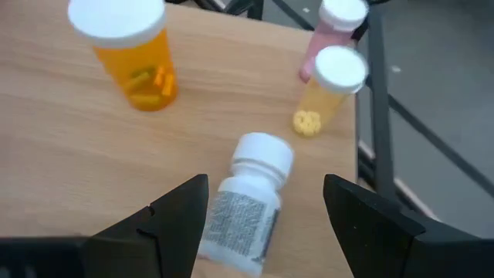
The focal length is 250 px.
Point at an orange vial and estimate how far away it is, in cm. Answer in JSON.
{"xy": [336, 80], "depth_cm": 12.2}
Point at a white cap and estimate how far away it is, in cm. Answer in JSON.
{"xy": [120, 23], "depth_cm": 11.8}
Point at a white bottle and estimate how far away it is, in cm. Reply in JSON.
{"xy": [245, 205], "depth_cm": 10.3}
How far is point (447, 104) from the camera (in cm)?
141.3
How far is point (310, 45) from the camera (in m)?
0.173
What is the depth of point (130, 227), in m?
0.061
